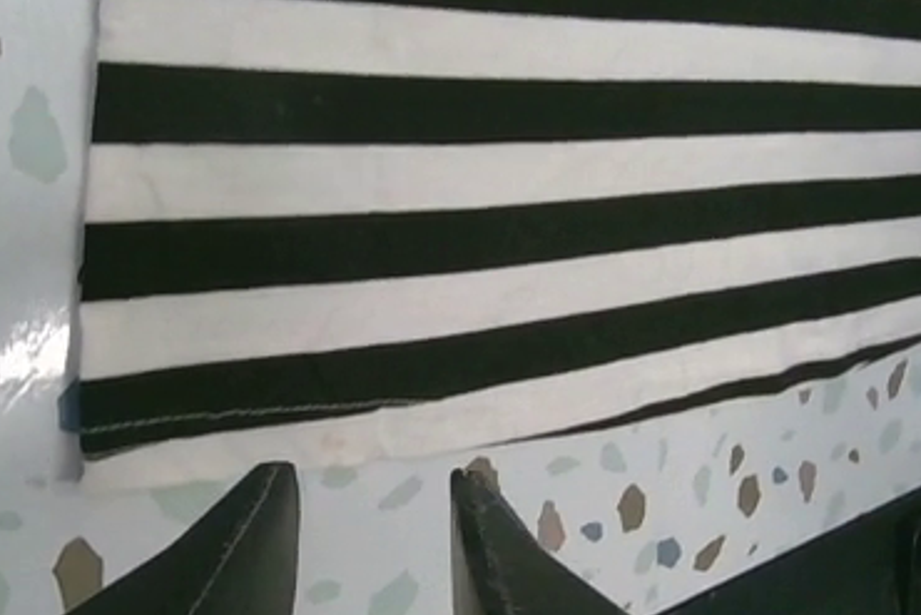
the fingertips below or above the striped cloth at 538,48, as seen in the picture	below
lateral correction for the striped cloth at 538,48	right
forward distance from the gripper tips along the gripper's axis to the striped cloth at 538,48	18.2 centimeters
